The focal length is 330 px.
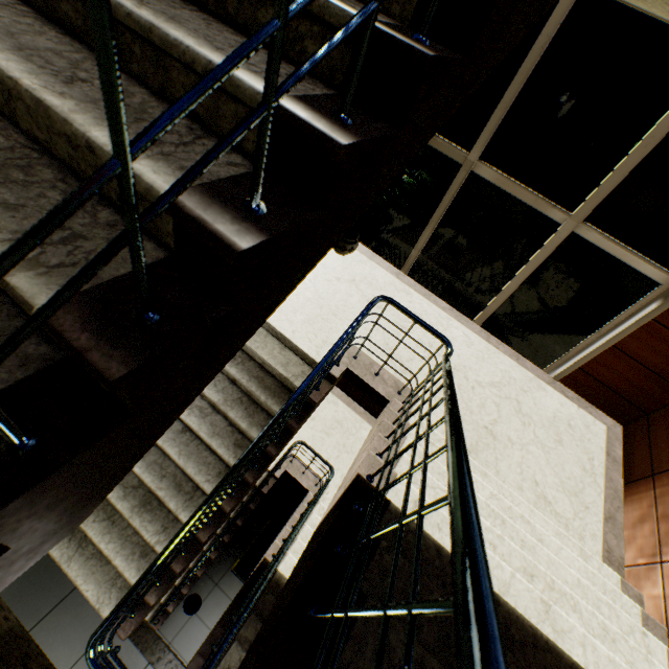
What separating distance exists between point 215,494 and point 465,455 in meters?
2.31

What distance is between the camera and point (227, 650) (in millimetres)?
3432

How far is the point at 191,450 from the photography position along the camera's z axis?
11.6 feet

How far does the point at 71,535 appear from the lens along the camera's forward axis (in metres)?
3.35

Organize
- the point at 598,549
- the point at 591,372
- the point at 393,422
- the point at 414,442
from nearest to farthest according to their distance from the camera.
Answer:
the point at 414,442 → the point at 393,422 → the point at 598,549 → the point at 591,372

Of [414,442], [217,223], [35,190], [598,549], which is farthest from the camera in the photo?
[598,549]

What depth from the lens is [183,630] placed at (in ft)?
19.0

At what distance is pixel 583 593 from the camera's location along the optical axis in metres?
2.43

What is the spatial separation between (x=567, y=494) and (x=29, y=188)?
4735 mm

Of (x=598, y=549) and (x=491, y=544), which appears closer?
(x=491, y=544)

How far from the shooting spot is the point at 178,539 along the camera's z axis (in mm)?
2561

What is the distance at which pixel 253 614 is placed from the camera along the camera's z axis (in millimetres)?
3803

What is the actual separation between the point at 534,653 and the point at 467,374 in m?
2.93

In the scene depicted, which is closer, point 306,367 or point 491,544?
point 491,544

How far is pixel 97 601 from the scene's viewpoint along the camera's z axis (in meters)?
3.12

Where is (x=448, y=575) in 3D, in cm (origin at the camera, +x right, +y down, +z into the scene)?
(59, 125, 173)

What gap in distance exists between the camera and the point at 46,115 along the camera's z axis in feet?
2.66

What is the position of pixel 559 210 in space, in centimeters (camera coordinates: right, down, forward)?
(261, -144, 388)

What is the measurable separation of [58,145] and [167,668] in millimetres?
4316

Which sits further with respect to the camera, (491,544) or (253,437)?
(253,437)

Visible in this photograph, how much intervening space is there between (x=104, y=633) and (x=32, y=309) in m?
3.27

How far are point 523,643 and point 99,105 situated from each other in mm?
2728

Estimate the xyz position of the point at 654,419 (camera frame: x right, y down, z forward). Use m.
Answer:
(3.97, 1.06, 4.14)
